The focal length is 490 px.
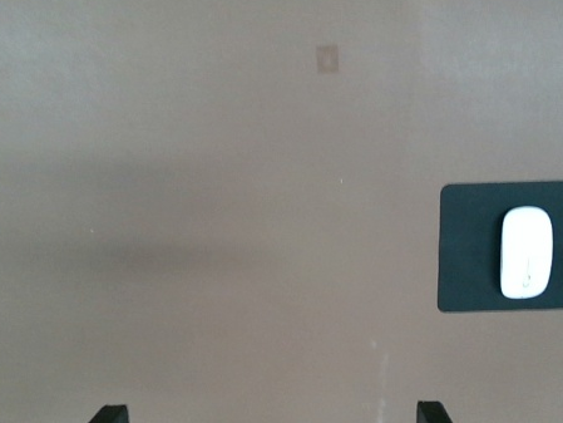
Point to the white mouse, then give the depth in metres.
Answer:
[527,252], 0.551 metres

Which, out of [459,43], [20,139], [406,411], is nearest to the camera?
[459,43]

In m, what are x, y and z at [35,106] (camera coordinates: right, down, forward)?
(-0.281, -0.120, 0.573)

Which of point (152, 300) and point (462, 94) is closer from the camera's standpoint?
point (462, 94)

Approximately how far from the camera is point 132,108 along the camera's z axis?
56.5cm

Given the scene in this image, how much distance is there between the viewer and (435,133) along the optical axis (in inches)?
21.48

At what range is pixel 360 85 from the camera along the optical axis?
540 mm

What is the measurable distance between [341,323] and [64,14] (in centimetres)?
47.7

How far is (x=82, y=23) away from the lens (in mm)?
548

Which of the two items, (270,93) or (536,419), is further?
(536,419)

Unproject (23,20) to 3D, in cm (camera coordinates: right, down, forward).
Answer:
(-28.3, -20.9, 55.2)

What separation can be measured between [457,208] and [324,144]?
0.570ft

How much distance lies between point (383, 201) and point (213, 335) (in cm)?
27.3

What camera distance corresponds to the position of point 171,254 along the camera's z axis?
601mm

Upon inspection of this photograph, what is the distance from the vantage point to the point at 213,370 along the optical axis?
0.633m

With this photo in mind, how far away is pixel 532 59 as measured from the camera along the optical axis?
20.49 inches

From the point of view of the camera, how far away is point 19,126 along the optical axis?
580 millimetres

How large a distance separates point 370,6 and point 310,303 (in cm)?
34.8
